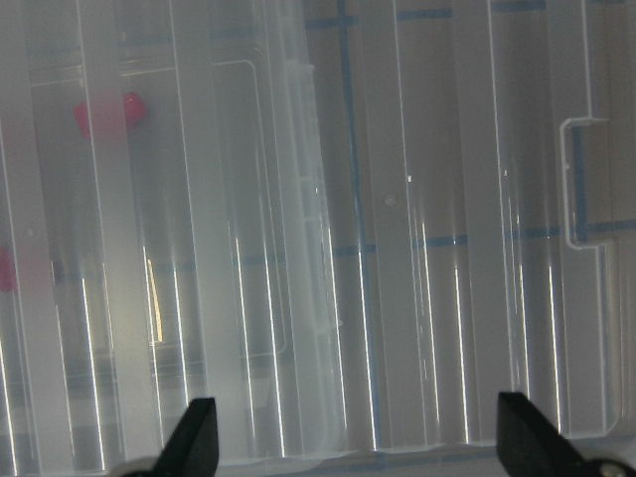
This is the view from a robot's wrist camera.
> Of the two, point (509, 423) and point (425, 59), which one is farther back?
Point (425, 59)
> Is point (451, 458) less than 30 inches away from where the picture was taken? True or false?
True
> Give the depth of point (391, 121) relative to the camera. A rough figure will do.
19 inches
> how far away is point (413, 110) from the camera in this shot
A rough figure will do.
19 inches
> What depth does the camera see point (435, 79) at? A rough figure will do.
19 inches
> What's the camera depth reading for point (526, 123)? A rough figure will do.
20 inches
> how far is it point (451, 458) to point (391, 121)
A rough figure will do.
15 inches
> How far are point (435, 79) and point (526, 123) from each other? A rough figure will do.
4 inches
